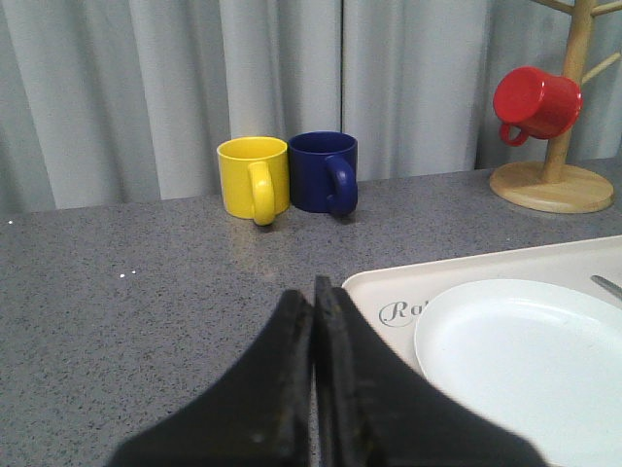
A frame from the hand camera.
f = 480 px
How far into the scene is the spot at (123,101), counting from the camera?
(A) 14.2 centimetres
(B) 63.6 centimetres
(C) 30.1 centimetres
B
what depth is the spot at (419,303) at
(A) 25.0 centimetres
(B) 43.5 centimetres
B
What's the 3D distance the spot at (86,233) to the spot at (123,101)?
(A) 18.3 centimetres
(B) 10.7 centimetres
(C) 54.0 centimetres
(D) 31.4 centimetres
A
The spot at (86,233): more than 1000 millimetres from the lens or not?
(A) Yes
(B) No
B
